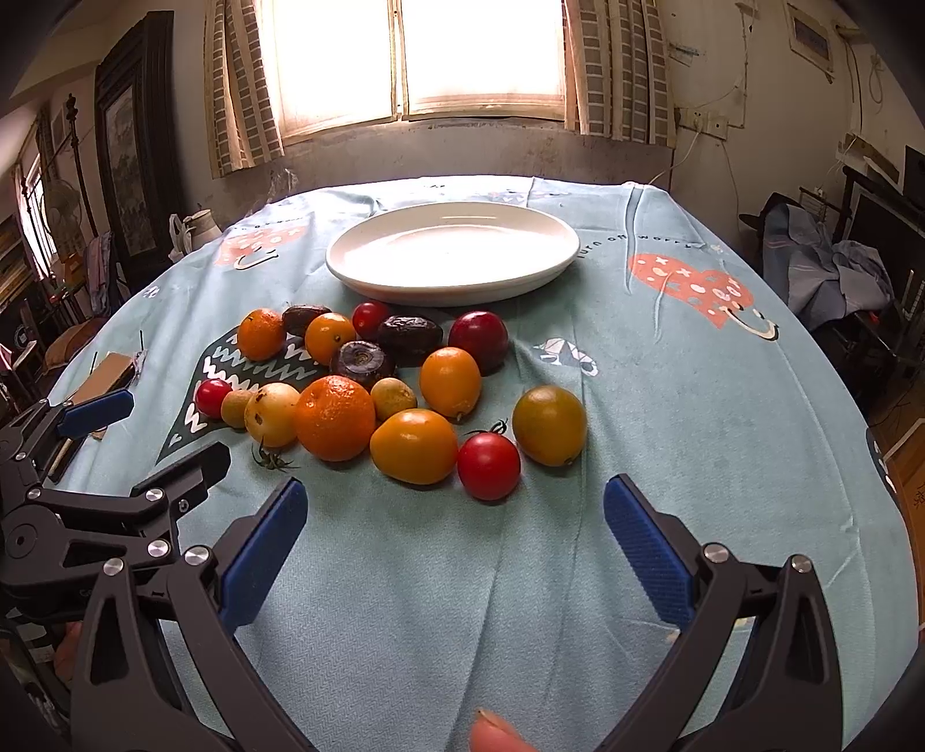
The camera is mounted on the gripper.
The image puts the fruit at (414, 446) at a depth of 16 cm.
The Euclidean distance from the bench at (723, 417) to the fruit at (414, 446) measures 19 cm.
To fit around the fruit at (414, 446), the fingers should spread 4 cm.
